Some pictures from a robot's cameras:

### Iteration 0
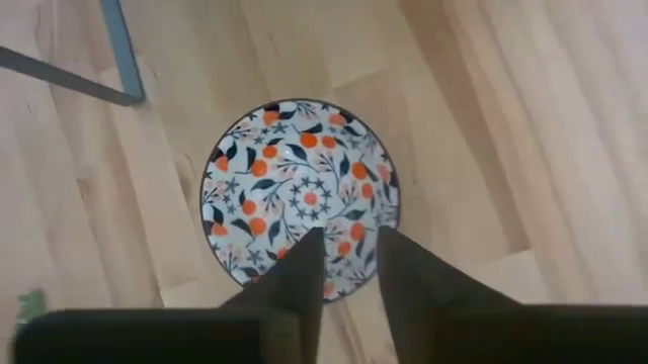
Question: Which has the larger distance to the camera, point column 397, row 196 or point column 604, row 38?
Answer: The more distant is point column 604, row 38.


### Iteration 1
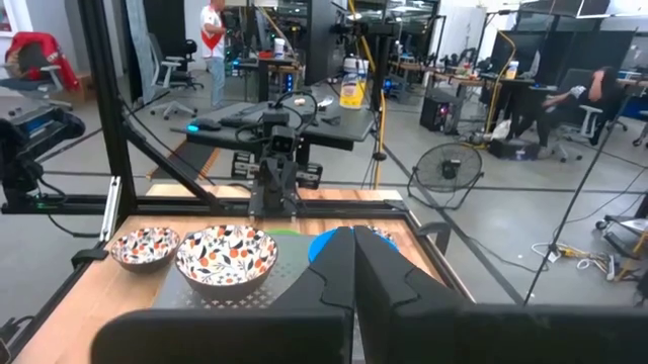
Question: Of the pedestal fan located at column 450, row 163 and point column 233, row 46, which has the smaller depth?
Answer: The pedestal fan located at column 450, row 163.

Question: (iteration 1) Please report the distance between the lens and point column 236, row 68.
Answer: Around 399.3 centimeters.


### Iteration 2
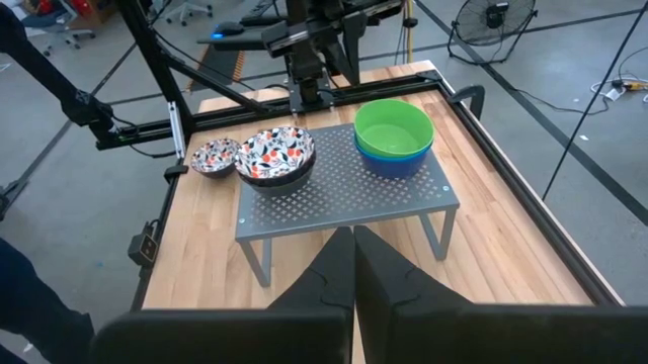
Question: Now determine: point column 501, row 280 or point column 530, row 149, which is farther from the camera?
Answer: point column 530, row 149

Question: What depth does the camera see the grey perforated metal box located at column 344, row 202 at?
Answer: Close to 48.4 centimeters.

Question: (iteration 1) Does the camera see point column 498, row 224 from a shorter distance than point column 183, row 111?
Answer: yes

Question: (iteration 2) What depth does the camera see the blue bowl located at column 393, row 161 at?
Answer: Approximately 46.2 centimeters.

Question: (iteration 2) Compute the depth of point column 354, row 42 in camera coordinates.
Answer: 40.2 centimeters.

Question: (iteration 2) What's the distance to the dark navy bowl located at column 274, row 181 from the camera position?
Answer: Roughly 44.6 centimeters.

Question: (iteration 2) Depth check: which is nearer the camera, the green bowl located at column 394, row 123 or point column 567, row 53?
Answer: Looks like the green bowl located at column 394, row 123.

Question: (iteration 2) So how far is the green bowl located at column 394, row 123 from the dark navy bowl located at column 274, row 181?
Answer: 22.0 centimeters or so.

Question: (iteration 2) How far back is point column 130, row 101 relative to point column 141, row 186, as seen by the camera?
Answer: About 78.3 centimeters.

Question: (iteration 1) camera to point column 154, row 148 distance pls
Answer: I'd say 76.9 centimeters.

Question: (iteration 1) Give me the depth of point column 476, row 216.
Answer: Maybe 284.3 centimeters.

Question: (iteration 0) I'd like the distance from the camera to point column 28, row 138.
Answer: 28.6 centimeters.

